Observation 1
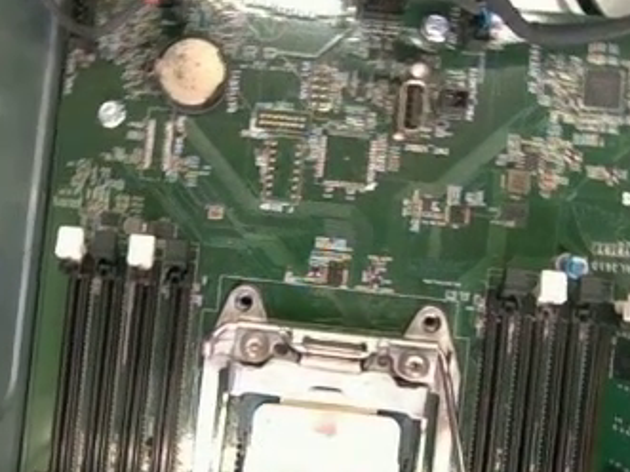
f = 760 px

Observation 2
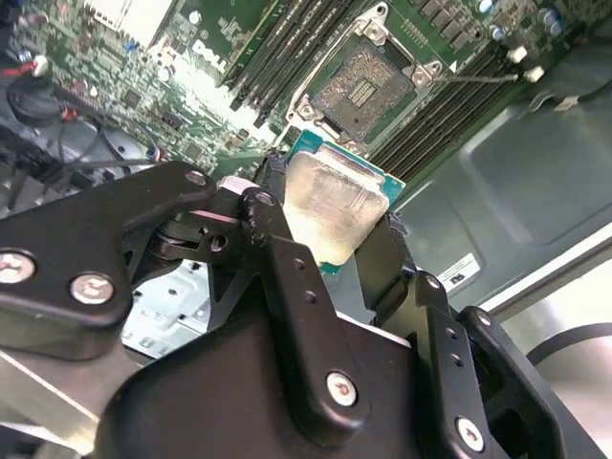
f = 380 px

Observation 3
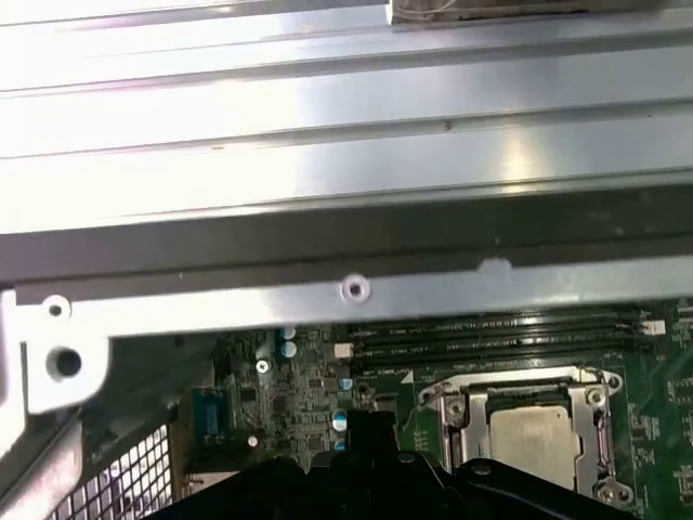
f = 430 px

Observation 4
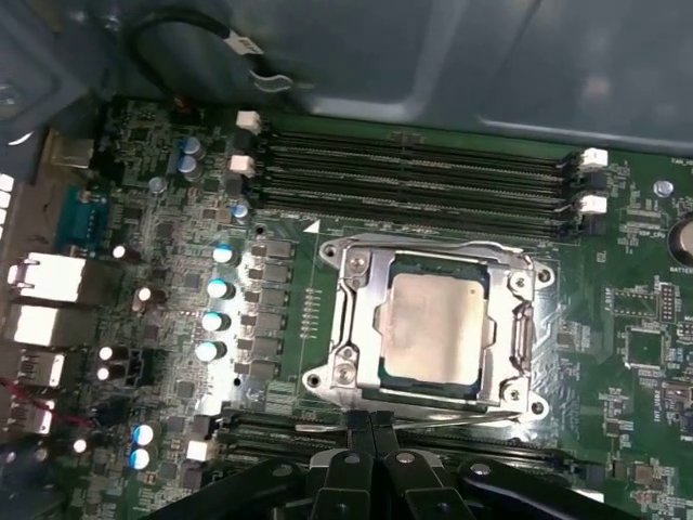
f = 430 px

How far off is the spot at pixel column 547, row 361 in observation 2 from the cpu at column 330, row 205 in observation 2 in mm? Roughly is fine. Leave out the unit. 297
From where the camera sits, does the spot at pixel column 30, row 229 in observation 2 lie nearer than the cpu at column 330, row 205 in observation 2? yes
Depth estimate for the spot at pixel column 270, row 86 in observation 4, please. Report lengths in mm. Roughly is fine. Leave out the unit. 180
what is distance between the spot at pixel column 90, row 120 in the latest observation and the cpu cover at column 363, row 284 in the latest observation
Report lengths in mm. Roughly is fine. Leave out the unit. 141
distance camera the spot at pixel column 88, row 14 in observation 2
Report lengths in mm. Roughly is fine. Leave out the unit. 252
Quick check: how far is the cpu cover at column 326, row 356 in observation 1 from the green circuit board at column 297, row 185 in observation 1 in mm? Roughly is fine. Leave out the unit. 51
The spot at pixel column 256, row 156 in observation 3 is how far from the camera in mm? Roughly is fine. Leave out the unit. 251
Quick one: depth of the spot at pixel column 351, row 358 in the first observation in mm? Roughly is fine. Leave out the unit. 220
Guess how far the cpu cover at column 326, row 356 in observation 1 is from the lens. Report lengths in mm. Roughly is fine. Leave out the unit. 220
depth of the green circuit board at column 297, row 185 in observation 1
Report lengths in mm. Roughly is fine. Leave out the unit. 227
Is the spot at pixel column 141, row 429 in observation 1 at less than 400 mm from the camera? yes
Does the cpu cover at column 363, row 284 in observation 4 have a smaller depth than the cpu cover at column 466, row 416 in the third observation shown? yes
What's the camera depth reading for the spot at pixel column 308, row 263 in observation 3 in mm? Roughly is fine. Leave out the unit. 70
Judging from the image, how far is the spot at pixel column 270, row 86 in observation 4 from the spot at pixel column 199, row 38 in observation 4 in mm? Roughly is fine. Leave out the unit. 34
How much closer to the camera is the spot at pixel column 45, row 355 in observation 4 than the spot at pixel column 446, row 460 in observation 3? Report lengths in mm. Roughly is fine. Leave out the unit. 44
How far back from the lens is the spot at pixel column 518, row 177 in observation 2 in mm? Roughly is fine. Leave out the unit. 243
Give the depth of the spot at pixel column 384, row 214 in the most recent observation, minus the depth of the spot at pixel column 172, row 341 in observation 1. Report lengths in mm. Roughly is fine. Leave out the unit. -33
